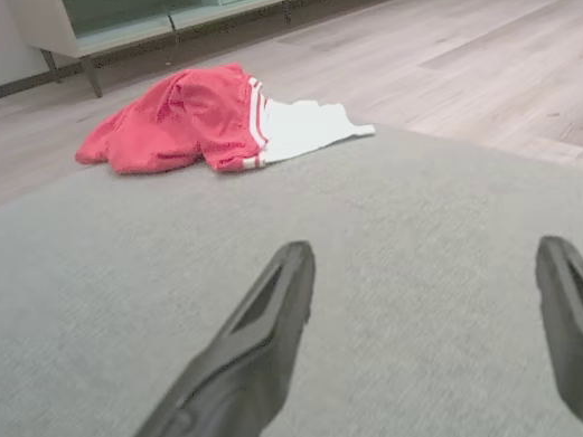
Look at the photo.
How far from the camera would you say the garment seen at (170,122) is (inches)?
Approximately 21.1 in.
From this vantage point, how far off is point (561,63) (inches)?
Approximately 64.3 in.
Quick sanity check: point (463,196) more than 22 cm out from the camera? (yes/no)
Yes.
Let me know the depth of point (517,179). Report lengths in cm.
Approximately 39.0 cm.
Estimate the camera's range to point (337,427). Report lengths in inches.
Approximately 9.2 in.
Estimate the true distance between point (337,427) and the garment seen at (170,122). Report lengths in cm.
Approximately 37.1 cm.
